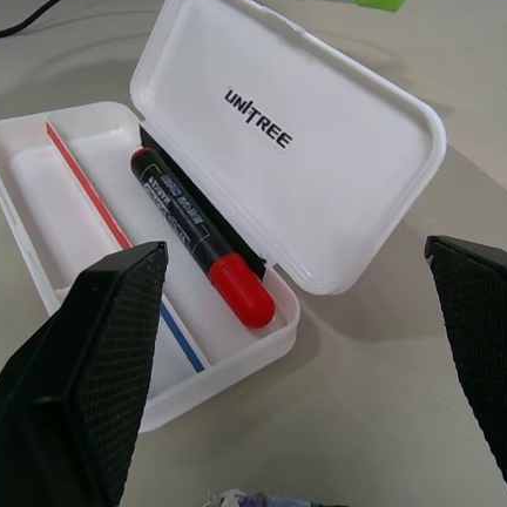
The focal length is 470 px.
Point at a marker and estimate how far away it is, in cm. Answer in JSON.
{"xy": [237, 284], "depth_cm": 17.2}
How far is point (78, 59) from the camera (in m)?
0.321
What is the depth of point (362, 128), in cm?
16.5
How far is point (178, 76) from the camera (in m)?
0.227
